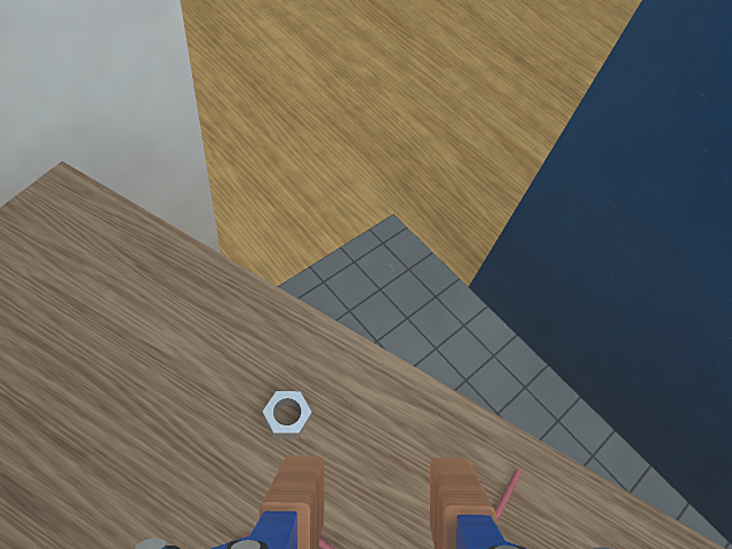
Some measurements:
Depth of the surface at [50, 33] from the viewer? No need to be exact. 49 cm.
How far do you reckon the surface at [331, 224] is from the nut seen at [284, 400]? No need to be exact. 108 cm.
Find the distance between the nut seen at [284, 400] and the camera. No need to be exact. 33 cm.
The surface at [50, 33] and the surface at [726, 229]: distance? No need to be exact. 69 cm.
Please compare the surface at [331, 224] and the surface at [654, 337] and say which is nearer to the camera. The surface at [654, 337].
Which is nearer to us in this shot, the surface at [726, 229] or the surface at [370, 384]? The surface at [370, 384].
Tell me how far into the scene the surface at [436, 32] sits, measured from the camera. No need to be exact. 190 cm.
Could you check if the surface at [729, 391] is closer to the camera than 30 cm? Nope.
